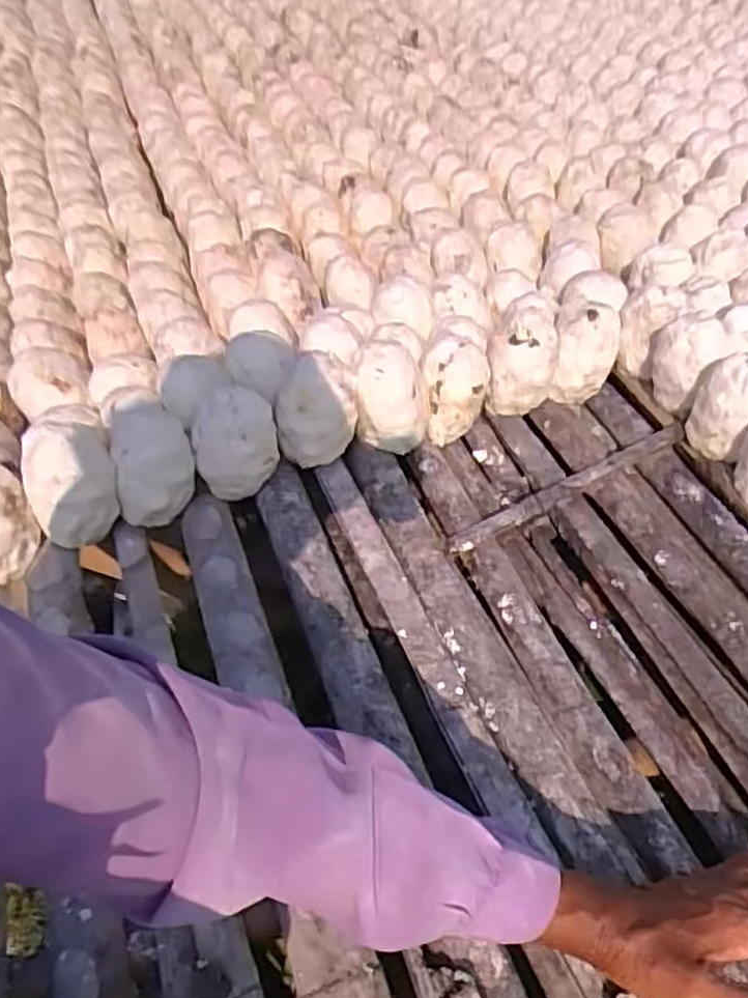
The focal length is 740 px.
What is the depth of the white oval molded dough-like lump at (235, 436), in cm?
73.8
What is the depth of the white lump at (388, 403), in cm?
78.9
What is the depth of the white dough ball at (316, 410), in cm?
76.7
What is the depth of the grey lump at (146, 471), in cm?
73.2
